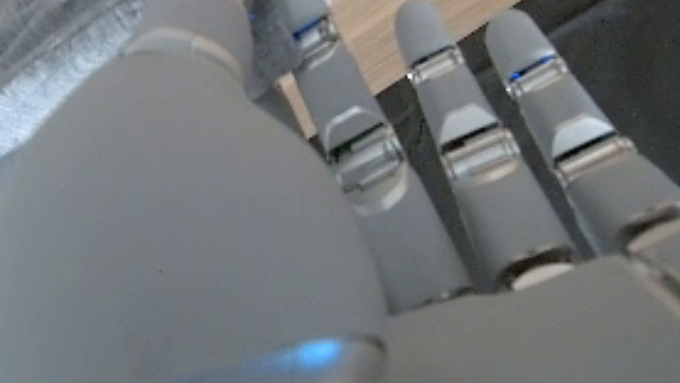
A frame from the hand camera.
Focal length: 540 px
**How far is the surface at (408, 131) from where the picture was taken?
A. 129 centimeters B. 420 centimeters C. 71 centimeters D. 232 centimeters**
C. 71 centimeters

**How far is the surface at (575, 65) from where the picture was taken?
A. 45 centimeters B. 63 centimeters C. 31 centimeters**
B. 63 centimeters

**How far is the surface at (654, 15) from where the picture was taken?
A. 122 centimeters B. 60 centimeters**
B. 60 centimeters

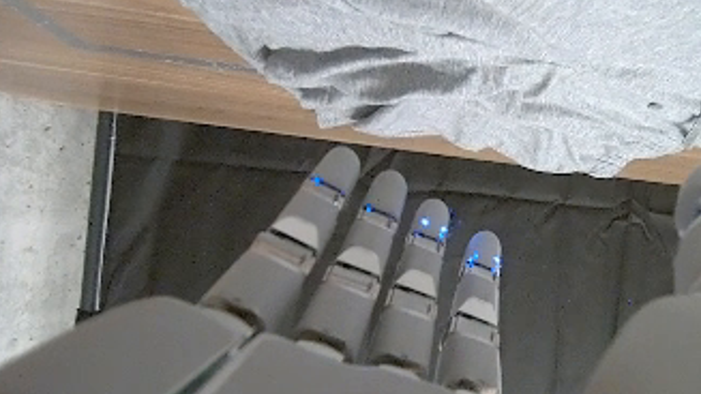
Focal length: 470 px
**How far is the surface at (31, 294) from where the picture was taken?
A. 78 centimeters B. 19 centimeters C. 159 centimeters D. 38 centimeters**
A. 78 centimeters

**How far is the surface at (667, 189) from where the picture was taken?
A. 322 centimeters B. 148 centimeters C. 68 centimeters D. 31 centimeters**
C. 68 centimeters

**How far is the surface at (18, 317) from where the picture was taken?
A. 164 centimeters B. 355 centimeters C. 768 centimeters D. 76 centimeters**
D. 76 centimeters

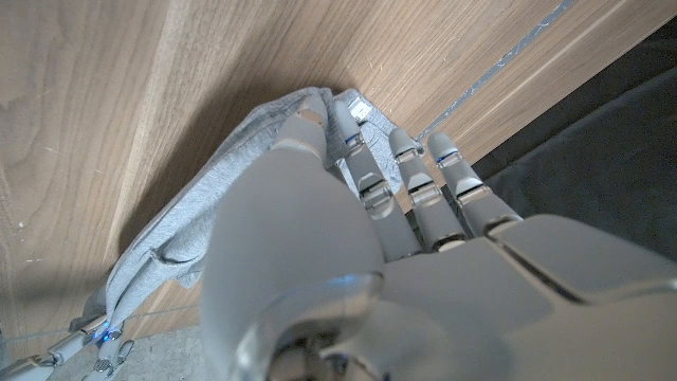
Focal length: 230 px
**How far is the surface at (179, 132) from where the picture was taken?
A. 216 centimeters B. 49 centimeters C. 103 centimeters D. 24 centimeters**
D. 24 centimeters

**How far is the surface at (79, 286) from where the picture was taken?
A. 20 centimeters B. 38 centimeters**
B. 38 centimeters

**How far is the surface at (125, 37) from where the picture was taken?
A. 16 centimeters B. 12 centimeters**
A. 16 centimeters

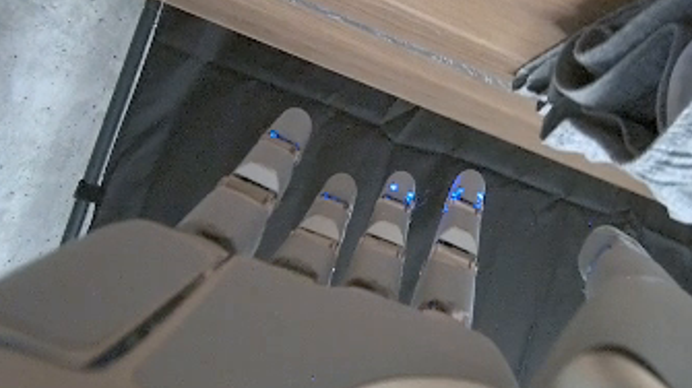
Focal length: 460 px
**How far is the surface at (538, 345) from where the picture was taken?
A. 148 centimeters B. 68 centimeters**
B. 68 centimeters

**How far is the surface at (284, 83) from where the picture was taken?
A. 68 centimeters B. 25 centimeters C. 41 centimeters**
A. 68 centimeters

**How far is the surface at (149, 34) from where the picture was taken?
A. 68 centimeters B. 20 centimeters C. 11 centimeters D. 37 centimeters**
A. 68 centimeters

